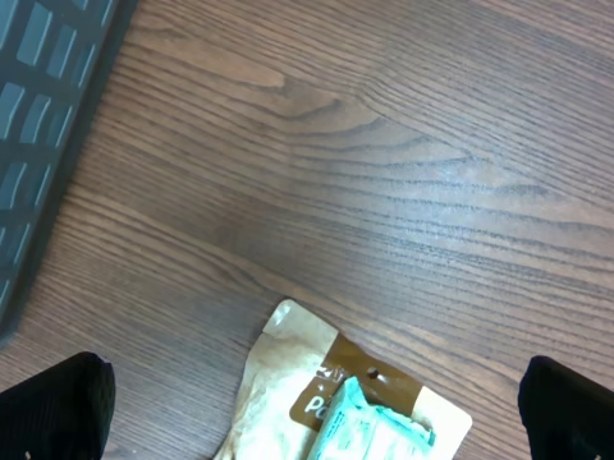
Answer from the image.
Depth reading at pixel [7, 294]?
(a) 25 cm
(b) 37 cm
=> (a)
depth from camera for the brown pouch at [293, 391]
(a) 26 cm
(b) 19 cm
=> (a)
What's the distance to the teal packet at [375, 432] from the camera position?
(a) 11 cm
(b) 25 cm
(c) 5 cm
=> (b)
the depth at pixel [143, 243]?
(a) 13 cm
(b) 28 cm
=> (b)
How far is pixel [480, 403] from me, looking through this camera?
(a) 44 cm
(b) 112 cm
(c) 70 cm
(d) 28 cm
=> (d)
